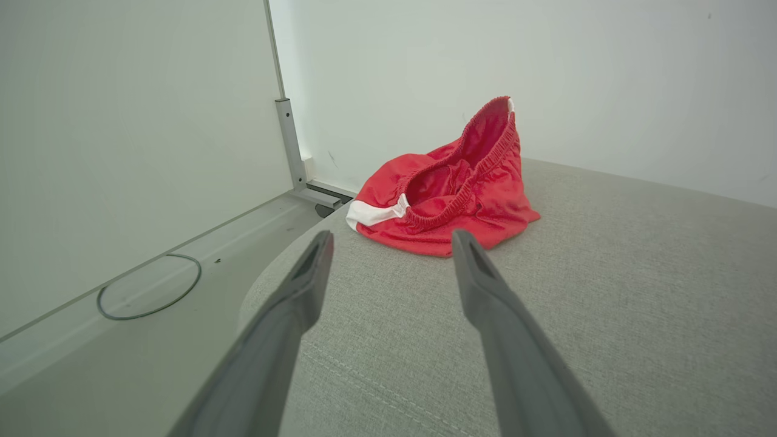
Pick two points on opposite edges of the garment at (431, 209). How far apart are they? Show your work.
True size ≈ 18.6 cm
Edges: (379, 241), (520, 158)
Size in the image = √((520 - 379)² + (241 - 158)²) = 164 px
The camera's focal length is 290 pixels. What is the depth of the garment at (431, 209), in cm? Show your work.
Depth = focal length · true size / size in the image = 290 · 18.6 / 164 = 32.9 cm
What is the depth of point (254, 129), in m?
0.84
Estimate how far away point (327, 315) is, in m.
0.27
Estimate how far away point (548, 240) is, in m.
0.30
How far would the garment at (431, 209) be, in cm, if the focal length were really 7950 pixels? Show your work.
Depth = focal length · true size / size in the image = 7950 · 18.6 / 164 = 901.6 cm
